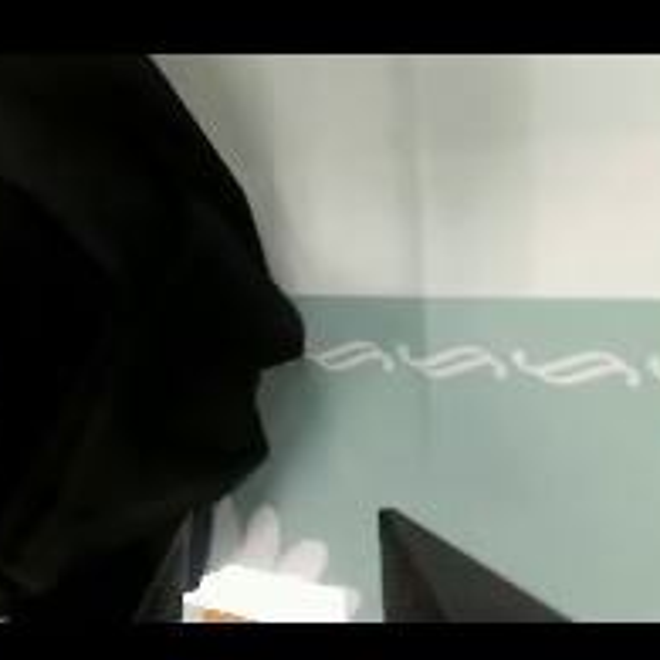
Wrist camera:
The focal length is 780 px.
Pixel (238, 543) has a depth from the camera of 11.6 in.
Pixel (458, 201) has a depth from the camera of 8.8 in.
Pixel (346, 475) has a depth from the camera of 10.3 in.
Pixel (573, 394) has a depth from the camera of 8.6 in.
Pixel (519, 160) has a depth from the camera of 8.4 in.
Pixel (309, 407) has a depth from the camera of 10.4 in.
